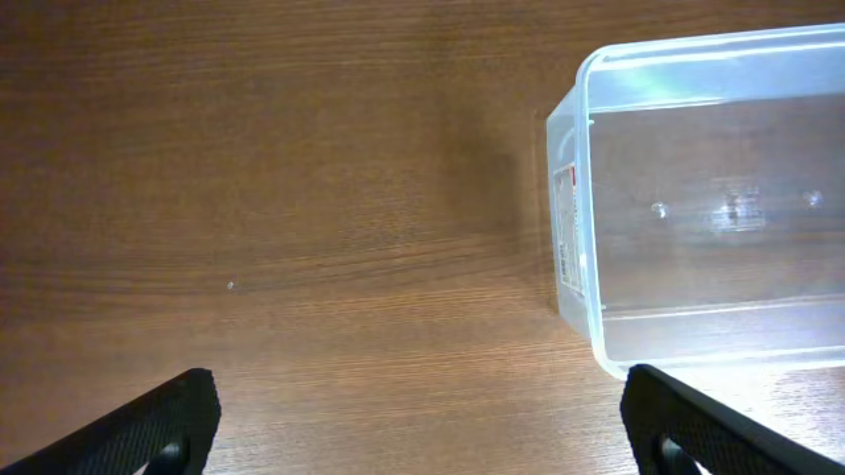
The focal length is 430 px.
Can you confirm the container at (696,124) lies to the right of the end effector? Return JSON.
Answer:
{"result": true}
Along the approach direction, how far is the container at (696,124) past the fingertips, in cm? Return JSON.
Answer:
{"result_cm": 26.5}
